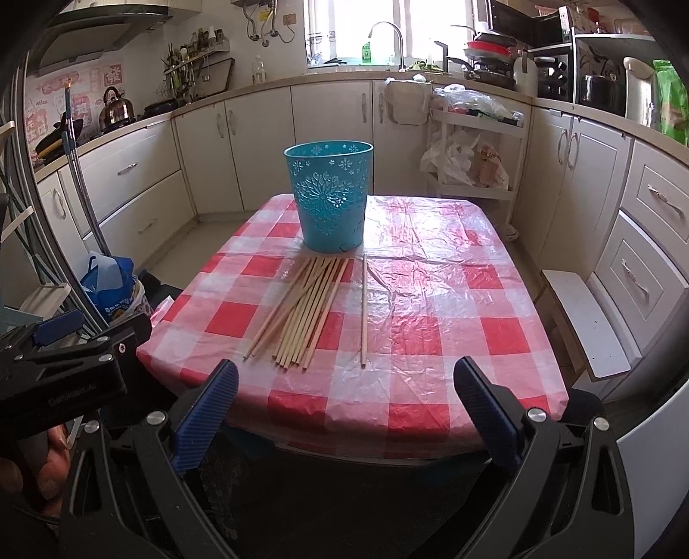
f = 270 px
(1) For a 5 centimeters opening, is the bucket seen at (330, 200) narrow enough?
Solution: No
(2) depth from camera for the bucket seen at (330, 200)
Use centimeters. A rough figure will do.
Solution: 35 centimeters
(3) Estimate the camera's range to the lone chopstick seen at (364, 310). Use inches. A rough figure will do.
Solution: 12 inches
